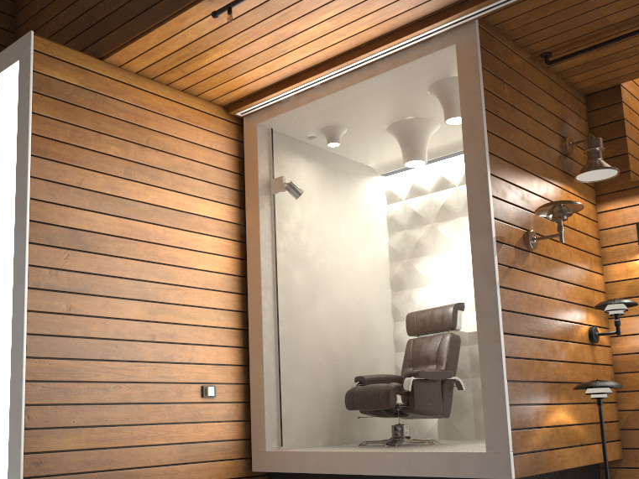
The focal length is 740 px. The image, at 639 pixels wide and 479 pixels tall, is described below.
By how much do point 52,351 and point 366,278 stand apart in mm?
2975

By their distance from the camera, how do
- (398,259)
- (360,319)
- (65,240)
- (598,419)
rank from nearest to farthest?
(65,240), (598,419), (360,319), (398,259)

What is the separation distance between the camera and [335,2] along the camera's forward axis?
4.43 meters

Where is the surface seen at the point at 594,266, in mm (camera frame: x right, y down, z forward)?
(1991, 199, 5454)

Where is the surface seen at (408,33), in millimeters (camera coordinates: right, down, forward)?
(547, -1264, 4717)

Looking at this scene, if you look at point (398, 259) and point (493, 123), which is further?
point (398, 259)

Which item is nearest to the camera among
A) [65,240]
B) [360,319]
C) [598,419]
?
[65,240]

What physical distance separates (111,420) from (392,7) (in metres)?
3.01

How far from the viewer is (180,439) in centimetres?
485

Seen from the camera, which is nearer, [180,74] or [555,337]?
[555,337]

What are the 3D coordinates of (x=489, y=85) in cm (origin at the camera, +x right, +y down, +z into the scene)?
(103, -92, 461)

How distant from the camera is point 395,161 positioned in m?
6.70

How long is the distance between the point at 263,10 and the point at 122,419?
2.63 meters

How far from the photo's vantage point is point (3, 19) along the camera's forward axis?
5793 millimetres

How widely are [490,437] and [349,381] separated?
6.79 feet

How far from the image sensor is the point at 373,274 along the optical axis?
656cm

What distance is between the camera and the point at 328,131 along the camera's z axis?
19.3ft

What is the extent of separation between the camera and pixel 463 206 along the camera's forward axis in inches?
251

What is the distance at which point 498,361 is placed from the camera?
414cm

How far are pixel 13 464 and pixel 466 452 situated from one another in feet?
8.36

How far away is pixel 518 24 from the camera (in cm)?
478

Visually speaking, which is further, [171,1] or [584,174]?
[584,174]

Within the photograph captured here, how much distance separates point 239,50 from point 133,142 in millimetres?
933
